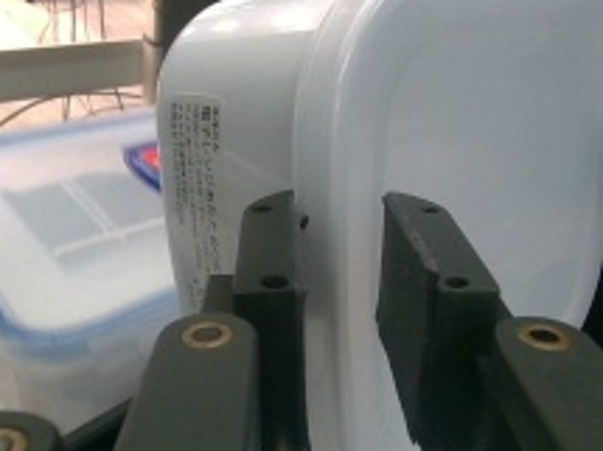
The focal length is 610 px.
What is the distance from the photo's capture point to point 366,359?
0.133m

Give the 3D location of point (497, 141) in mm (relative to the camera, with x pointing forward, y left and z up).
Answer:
(167, -53, 23)

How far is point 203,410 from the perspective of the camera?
61mm

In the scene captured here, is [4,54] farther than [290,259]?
Yes

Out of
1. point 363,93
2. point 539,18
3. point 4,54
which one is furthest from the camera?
point 4,54

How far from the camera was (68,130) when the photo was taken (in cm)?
25.5

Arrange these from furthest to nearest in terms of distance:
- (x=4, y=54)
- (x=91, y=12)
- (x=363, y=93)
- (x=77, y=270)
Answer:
1. (x=91, y=12)
2. (x=4, y=54)
3. (x=77, y=270)
4. (x=363, y=93)

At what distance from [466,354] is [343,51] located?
6.0 centimetres

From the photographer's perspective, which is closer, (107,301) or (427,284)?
(427,284)

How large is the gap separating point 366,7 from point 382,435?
95 mm

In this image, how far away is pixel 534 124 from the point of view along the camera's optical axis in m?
0.173

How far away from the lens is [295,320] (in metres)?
0.083

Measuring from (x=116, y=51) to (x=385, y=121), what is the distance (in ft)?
6.266

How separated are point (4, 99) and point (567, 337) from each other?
1.841 m

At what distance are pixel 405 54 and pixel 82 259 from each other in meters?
0.119

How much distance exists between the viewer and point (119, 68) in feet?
6.243

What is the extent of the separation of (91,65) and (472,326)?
6.317 feet

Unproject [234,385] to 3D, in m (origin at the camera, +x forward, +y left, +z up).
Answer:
(0.065, 0.007, -0.017)

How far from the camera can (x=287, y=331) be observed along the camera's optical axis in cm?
8.3

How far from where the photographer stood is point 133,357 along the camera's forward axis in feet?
0.592

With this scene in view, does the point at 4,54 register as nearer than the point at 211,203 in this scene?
No

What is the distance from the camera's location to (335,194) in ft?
0.374

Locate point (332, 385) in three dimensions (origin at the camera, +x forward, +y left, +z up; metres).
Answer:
(0.131, -0.007, -0.035)
